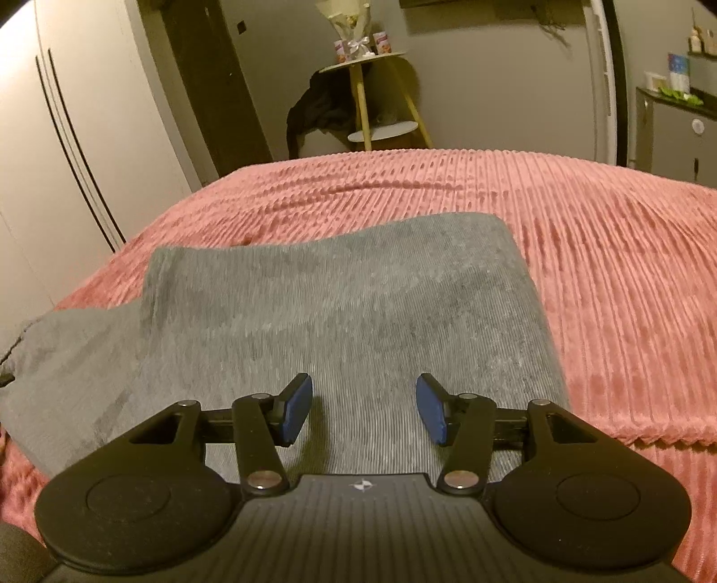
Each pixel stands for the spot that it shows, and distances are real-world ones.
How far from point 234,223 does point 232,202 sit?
103mm

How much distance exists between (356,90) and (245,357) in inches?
65.16

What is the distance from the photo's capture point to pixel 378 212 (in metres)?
0.352

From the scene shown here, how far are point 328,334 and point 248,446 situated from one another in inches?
4.84

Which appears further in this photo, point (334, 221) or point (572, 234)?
point (334, 221)

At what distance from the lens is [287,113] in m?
2.178

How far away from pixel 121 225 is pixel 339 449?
1.463m

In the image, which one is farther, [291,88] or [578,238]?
[291,88]

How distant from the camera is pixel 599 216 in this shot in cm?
23.8

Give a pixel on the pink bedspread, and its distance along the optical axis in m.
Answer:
(605,251), 0.205 m

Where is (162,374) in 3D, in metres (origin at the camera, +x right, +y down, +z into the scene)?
(-0.145, 0.052, 0.212)

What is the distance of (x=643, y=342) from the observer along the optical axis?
14.4cm

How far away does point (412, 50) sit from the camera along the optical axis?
1449 mm

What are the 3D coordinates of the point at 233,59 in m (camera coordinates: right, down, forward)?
(-1.005, -1.926, 1.991)

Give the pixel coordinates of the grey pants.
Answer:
[341,305]

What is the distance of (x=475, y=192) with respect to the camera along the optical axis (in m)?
0.334

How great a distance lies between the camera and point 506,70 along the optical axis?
1276 mm

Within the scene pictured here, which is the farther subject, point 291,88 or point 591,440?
point 291,88

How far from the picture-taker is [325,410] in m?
0.162
